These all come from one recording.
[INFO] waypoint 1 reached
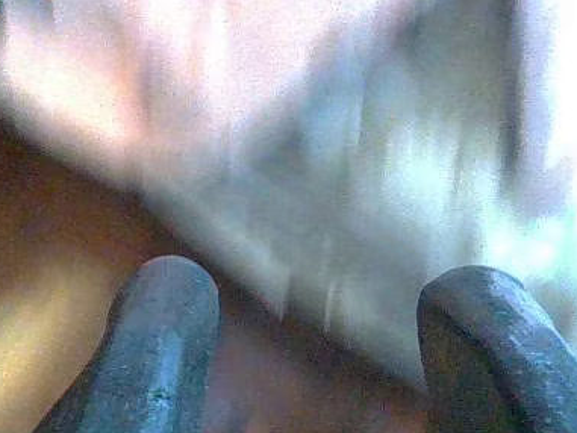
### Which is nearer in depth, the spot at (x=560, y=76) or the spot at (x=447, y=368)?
the spot at (x=447, y=368)

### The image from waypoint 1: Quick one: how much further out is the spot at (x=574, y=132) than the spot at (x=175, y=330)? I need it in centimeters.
19.8 cm

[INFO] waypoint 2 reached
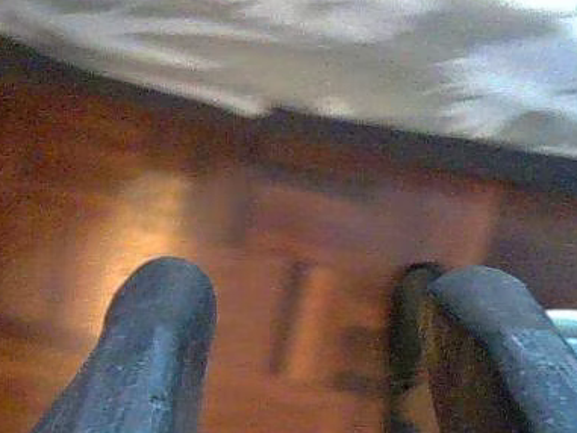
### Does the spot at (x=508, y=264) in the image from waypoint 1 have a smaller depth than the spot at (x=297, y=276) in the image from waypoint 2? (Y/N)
Y

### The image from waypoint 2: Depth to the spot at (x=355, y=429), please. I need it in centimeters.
63.5 cm

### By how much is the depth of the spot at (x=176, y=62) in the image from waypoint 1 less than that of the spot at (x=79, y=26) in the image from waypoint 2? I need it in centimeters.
6.9 cm

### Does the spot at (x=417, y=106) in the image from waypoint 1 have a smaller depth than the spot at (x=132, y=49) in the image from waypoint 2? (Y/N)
Y

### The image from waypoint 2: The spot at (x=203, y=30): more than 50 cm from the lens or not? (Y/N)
N

